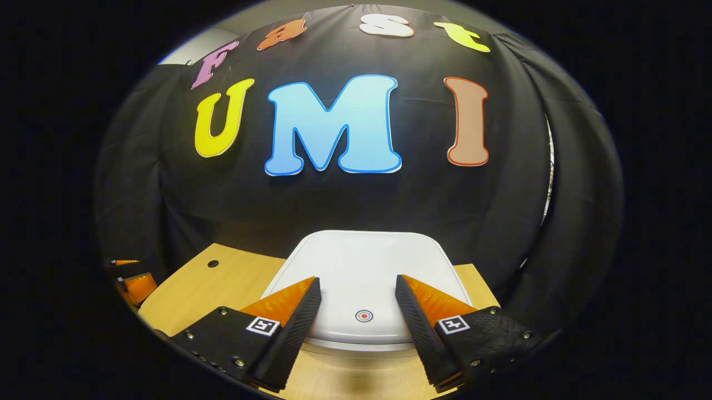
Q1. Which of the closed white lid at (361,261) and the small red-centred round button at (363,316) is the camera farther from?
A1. The closed white lid is further.

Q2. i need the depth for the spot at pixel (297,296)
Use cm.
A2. The camera is 10.9 centimeters from the spot at pixel (297,296).

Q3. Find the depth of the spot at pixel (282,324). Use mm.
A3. Depth: 70 millimeters.

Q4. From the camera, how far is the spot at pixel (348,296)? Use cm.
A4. The camera is 14.1 centimeters from the spot at pixel (348,296).

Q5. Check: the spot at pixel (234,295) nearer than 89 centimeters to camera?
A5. Yes.

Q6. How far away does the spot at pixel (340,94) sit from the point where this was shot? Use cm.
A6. It's roughly 34.8 centimeters from the lens.

